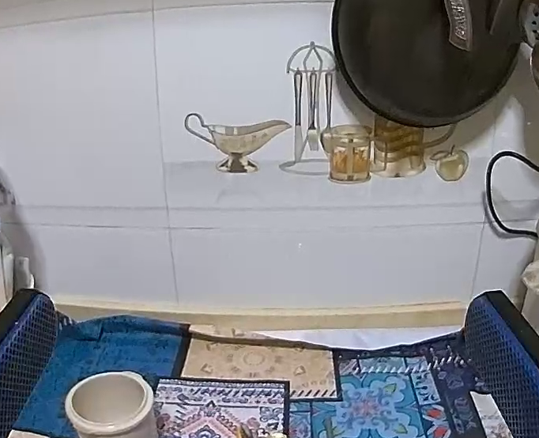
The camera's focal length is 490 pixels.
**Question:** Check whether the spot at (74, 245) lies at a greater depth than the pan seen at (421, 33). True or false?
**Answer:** True.

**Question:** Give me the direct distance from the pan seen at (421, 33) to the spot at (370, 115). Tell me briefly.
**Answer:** The distance is about 141 mm.

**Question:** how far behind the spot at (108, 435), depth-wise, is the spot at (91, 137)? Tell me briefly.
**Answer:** The spot at (91, 137) is farther by 194 mm.

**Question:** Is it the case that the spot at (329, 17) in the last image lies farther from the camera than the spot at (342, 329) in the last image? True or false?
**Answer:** False.

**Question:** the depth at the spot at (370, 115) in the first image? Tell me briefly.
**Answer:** 601 mm or so.

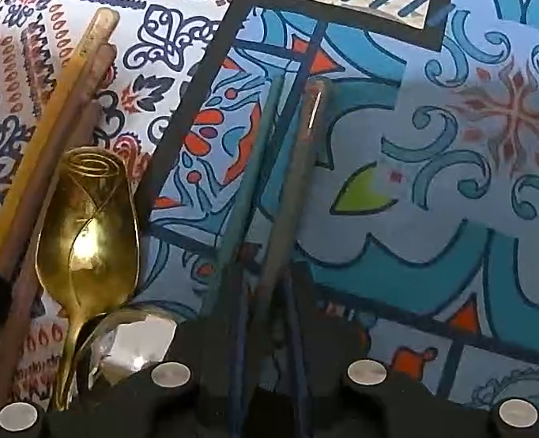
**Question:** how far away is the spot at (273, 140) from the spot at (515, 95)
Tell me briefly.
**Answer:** Close to 79 mm.

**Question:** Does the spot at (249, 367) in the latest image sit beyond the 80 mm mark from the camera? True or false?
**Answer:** True.

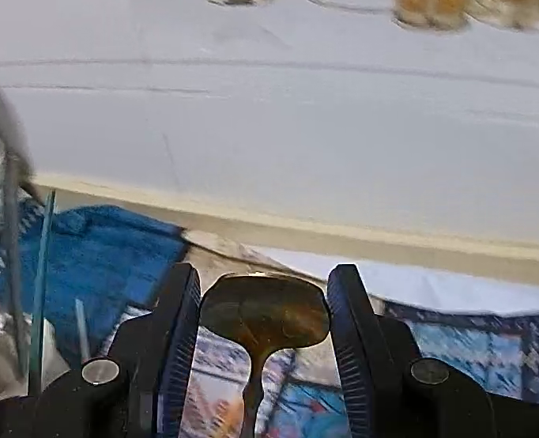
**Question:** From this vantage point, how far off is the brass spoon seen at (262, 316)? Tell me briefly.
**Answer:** I'd say 121 mm.

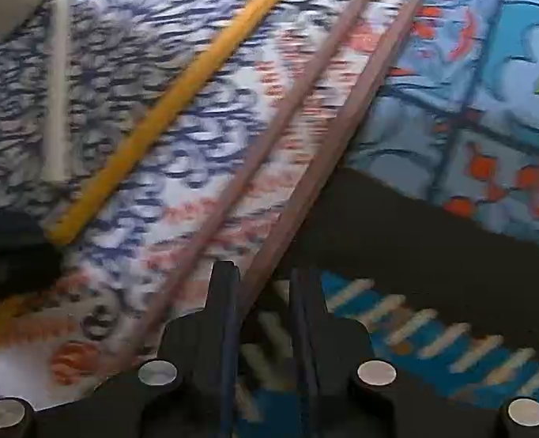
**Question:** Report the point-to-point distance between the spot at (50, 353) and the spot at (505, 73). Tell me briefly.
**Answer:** I get 173 mm.

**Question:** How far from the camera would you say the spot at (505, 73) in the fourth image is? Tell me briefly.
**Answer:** It's about 147 mm away.

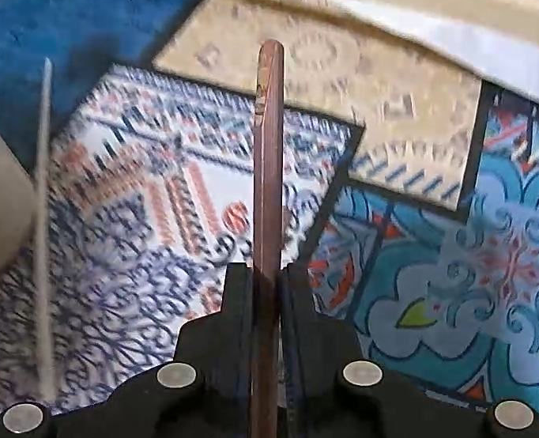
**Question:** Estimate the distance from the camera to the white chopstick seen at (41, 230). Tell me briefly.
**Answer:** 251 mm or so.

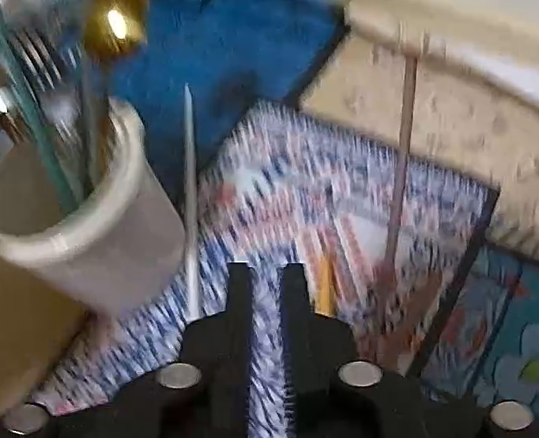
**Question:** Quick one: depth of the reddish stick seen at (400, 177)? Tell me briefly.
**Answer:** I'd estimate 286 mm.

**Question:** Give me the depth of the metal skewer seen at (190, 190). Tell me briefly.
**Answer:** Its depth is about 305 mm.

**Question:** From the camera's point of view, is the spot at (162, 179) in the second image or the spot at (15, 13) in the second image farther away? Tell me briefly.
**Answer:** Probably the spot at (15, 13) in the second image.

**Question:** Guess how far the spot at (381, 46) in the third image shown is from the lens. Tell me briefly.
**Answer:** 338 mm.

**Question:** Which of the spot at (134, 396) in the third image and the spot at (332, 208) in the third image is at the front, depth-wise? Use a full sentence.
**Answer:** The nearer one is the spot at (134, 396) in the third image.

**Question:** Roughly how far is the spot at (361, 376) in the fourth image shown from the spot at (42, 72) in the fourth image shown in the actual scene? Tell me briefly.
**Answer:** Somewhere around 158 mm.

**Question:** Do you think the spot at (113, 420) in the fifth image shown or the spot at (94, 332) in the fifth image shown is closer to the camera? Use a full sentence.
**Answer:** I'd say the spot at (113, 420) in the fifth image shown.

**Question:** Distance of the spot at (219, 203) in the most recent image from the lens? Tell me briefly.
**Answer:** Its depth is about 302 mm.

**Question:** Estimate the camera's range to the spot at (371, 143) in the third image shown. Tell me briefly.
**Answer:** Somewhere near 397 mm.

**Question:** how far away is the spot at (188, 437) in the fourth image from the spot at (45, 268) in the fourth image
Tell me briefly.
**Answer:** Around 82 mm, point to point.

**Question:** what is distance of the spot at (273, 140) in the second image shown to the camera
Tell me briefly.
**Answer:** 143 mm, roughly.

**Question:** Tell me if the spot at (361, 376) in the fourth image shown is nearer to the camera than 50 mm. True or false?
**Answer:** False.

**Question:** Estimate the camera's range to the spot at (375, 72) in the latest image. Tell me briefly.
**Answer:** Around 333 mm.

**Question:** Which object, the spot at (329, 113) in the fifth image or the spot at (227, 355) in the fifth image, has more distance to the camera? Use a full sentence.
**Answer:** The spot at (329, 113) in the fifth image is further away.

